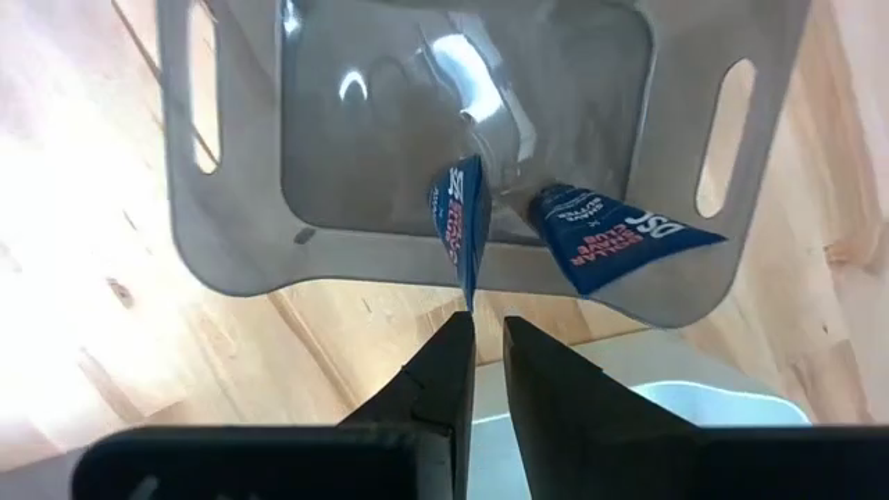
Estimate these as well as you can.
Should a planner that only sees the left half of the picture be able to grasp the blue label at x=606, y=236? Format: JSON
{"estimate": "no"}
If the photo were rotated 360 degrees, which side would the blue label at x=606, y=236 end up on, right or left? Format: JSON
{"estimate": "right"}
